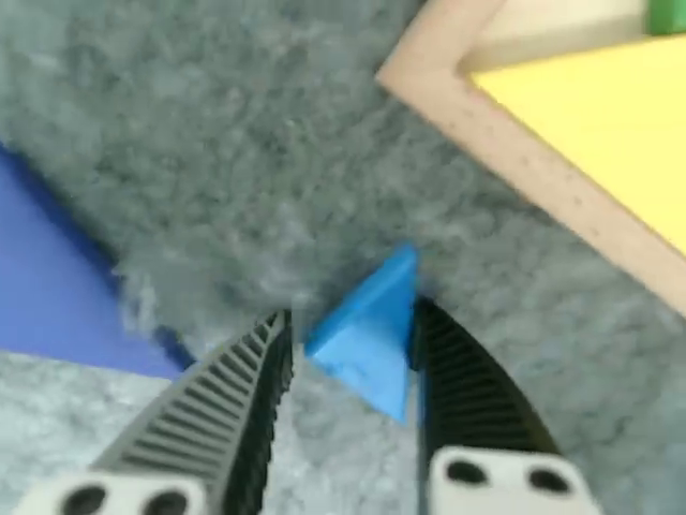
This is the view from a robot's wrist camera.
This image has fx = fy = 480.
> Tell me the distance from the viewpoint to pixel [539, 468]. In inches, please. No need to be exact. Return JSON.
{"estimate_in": 3}
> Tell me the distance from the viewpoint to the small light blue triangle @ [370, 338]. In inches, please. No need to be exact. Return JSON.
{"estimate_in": 4}
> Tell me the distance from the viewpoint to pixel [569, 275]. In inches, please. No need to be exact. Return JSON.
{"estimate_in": 5}
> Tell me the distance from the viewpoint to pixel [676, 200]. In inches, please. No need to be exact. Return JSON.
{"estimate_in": 4}
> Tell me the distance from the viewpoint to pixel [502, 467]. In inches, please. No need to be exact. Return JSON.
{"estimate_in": 3}
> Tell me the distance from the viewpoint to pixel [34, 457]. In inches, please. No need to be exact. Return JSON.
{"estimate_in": 5}
